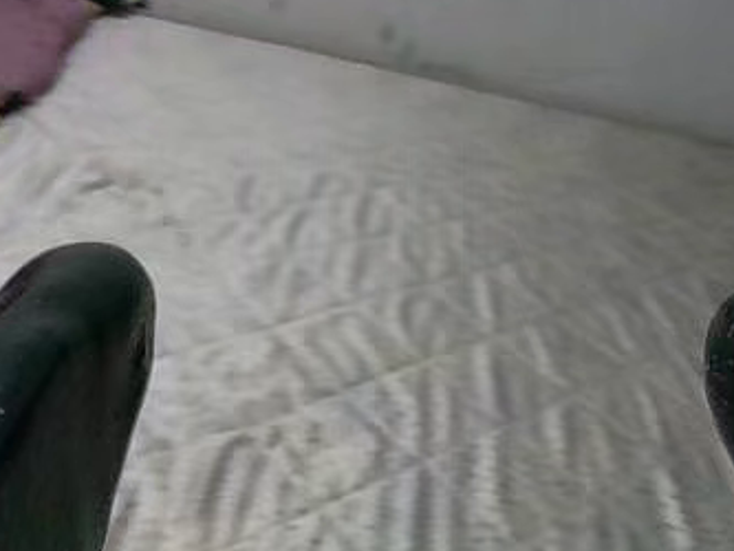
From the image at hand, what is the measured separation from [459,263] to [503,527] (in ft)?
1.192

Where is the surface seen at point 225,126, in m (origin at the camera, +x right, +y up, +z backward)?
(-0.176, 0.185, -1.111)

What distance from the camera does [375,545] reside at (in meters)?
0.600

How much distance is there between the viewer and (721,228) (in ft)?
3.831

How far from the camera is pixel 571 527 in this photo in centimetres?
64.9

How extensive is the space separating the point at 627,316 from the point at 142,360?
0.873 meters

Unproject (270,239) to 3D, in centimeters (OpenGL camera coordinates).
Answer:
(-9.9, 3.7, -90.4)

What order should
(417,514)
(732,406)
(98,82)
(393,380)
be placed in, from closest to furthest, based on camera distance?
(732,406) < (417,514) < (393,380) < (98,82)

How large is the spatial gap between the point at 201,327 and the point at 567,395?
0.323 meters

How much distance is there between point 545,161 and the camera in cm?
122.9

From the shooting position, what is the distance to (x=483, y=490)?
2.177ft

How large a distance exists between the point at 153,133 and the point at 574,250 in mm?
511

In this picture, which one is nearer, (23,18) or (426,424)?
(426,424)

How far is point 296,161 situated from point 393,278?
249 millimetres

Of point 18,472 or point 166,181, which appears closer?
point 18,472

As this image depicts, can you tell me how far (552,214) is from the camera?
1093mm

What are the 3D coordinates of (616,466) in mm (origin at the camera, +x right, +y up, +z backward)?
(200, -153, -720)

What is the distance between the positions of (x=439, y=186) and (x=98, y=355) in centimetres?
102.4

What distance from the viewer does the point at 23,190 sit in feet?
2.918

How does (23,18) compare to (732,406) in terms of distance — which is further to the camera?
(23,18)

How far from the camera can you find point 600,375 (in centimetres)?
82.0

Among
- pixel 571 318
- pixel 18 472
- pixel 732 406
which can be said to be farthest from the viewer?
pixel 571 318

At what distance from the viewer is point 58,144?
0.983 metres
